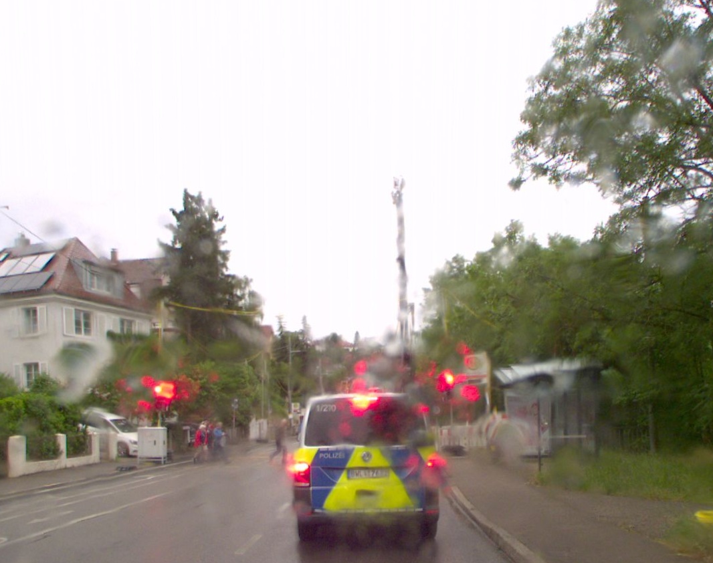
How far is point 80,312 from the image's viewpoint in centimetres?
3734

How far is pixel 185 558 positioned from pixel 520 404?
47.8 ft

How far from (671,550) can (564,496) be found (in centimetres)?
517

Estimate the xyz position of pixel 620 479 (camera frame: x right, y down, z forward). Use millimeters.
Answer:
(4959, 3680, 11840)

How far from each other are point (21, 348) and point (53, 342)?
91.2 inches

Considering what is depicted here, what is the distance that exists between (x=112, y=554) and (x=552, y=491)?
8518 mm

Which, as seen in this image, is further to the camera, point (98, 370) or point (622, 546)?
point (98, 370)

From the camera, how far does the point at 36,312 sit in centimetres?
3538

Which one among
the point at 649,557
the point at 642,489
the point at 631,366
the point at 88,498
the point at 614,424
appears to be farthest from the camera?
the point at 614,424

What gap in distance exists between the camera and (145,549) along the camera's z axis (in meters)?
7.47

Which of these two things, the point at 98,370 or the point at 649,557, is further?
the point at 98,370

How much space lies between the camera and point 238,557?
7.10m

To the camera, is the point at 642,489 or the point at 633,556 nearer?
the point at 633,556

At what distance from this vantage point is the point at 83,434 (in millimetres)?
21840

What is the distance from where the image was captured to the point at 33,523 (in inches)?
372

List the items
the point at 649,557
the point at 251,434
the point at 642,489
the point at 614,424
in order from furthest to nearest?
the point at 251,434, the point at 614,424, the point at 642,489, the point at 649,557

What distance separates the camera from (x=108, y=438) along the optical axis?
23.7m

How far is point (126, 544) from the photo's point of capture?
7813 millimetres

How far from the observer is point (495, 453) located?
1915 centimetres

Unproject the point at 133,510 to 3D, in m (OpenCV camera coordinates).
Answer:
(-4.02, 4.02, 10.96)

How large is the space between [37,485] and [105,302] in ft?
80.3

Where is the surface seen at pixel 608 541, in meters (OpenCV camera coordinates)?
(2.83, 2.86, 6.91)

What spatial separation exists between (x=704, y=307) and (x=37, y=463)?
18.5 m
